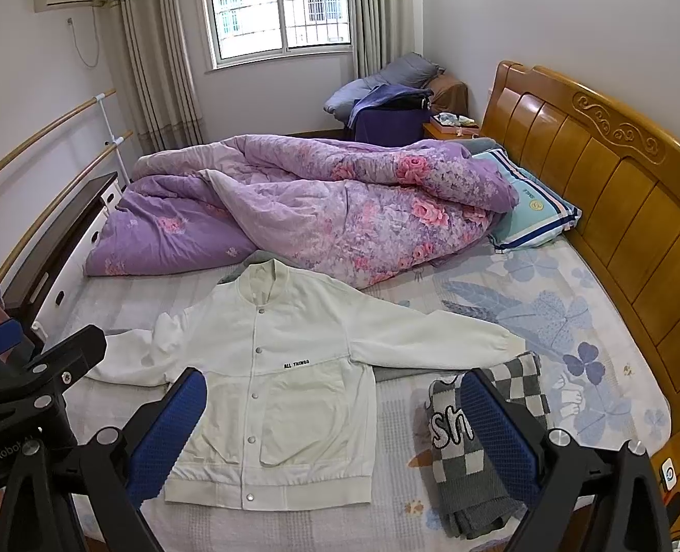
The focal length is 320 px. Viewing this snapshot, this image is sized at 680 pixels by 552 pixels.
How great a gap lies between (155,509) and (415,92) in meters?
2.473

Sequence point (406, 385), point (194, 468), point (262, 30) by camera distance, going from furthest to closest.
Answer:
point (262, 30)
point (406, 385)
point (194, 468)

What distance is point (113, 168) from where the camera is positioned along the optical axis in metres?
2.174

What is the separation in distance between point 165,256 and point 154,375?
44.1cm

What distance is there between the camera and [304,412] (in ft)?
2.173

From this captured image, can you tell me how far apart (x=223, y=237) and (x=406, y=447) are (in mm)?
845

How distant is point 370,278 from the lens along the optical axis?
0.919m

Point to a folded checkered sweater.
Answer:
(481, 442)

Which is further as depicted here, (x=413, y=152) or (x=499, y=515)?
(x=413, y=152)

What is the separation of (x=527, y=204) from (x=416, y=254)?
21.83 inches

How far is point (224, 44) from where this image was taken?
2379 millimetres

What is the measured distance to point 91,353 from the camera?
0.112 m

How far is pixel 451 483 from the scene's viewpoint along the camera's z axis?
50.0cm

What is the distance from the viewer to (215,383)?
0.710 metres

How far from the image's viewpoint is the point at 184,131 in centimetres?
267.0

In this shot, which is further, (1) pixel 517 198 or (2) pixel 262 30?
(2) pixel 262 30

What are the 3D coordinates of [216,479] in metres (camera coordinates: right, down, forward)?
(-0.261, 0.432, 0.540)

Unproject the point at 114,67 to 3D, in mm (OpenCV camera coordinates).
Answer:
(-2174, -2091, 2013)
